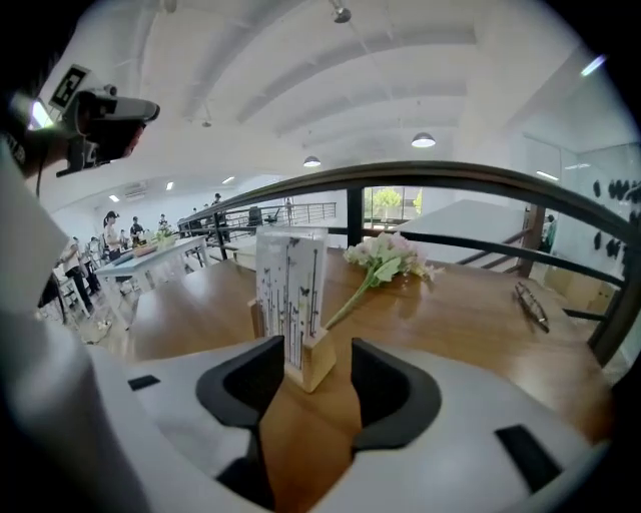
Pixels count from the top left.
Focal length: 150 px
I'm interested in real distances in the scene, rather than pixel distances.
What is the distance between the spot at column 227, row 317 and the spot at column 282, row 126, measured point to point?
Straight line: 5.427 m.
Check whether the distance from the camera to the spot at column 282, row 126 exceeds 6 m. True or false?
False.
What distance separates the spot at column 312, row 139 from the spot at column 371, row 329?
Best guess: 5.957 m.
Am I right that the spot at column 392, row 172 is closer to the camera than the spot at column 207, row 307, or not? True or false?
False.
What is the depth value of the spot at column 371, row 329?
About 0.188 m.
